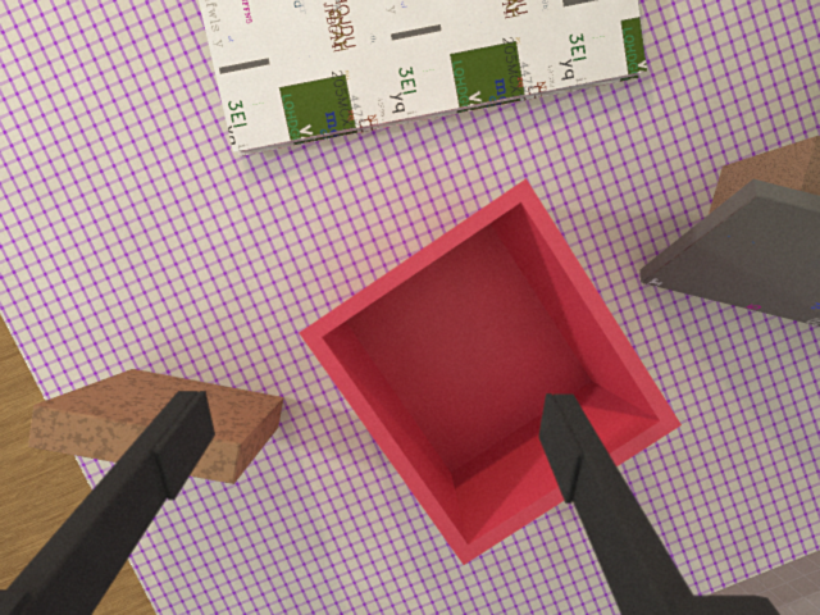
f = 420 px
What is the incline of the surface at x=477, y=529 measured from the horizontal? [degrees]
89 deg.
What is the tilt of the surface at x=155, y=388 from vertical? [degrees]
0 deg.
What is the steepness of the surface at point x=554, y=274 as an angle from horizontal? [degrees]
90 deg.
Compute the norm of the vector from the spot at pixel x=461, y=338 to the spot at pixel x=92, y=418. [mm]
187 millimeters.
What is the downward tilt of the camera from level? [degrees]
85 deg.
